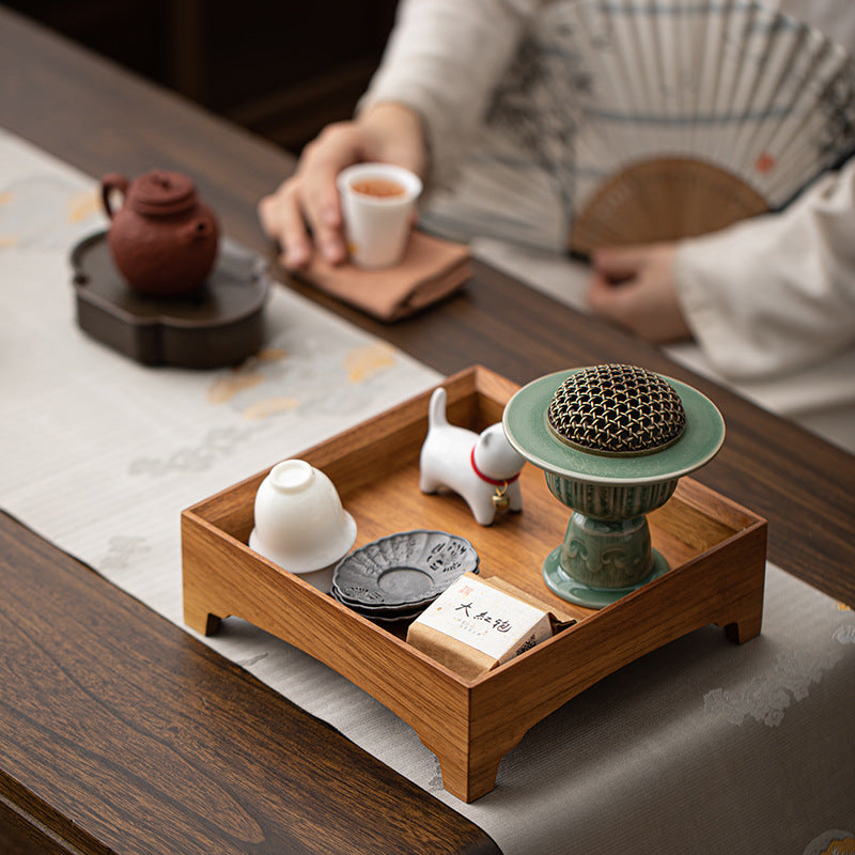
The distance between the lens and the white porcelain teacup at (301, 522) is 1.01m.
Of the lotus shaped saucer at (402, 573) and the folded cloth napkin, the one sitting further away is the folded cloth napkin.
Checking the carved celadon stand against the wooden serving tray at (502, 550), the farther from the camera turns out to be the wooden serving tray.
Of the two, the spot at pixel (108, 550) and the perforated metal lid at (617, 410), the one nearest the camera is the perforated metal lid at (617, 410).
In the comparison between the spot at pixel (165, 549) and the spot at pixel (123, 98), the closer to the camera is the spot at pixel (165, 549).
